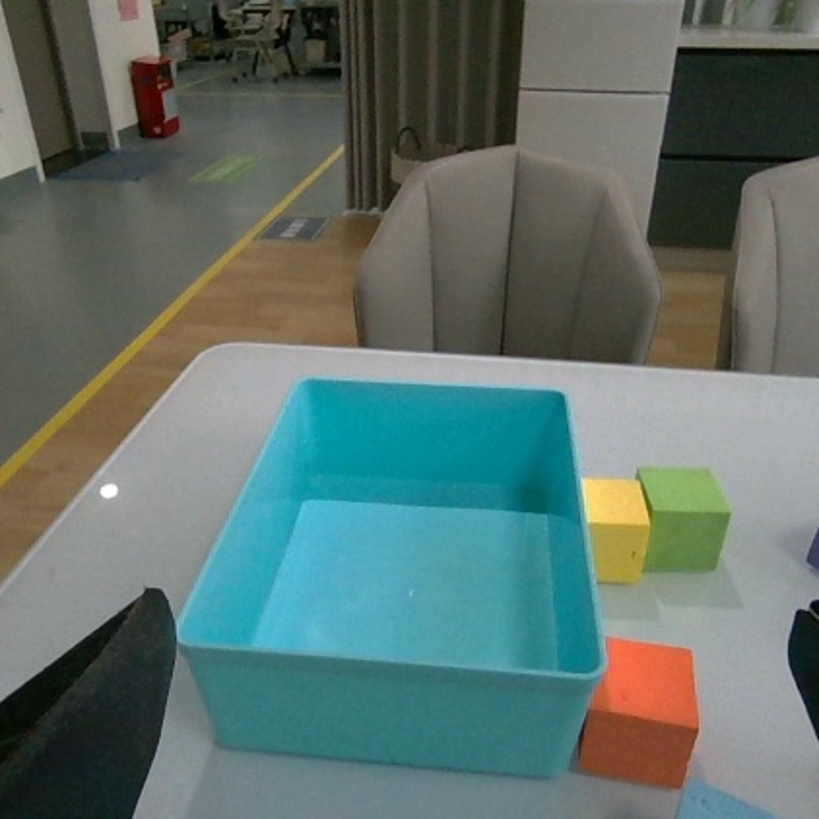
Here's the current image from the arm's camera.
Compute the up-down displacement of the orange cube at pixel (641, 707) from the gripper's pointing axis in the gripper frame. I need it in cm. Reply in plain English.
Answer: In the end effector frame, the vertical misalignment between the approach axis and the orange cube at pixel (641, 707) is 26.2 cm down.
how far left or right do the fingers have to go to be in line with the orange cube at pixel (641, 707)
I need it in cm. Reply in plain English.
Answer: The left-right offset of the orange cube at pixel (641, 707) with respect to the end effector is 12.1 cm to the right.
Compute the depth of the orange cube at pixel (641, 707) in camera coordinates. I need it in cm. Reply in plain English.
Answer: Relative to the camera, the orange cube at pixel (641, 707) sits at a depth of 42.5 cm.
